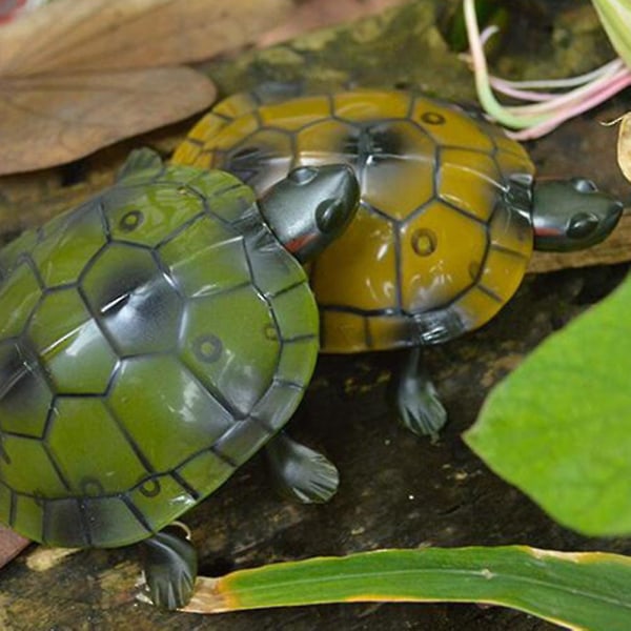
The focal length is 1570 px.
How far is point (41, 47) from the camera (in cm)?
44.1
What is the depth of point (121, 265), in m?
0.366
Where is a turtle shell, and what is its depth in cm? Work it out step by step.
Position in the image: (404, 207)
Edges: (218, 106), (521, 280)
Size in the image = √((521 - 218)² + (280 - 106)²) = 349 px
Actual size ≈ 8.8 cm
Depth = focal length × actual size / size in the image = 1570 × 8.8 / 349 = 39.6 cm
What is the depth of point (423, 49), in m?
0.458
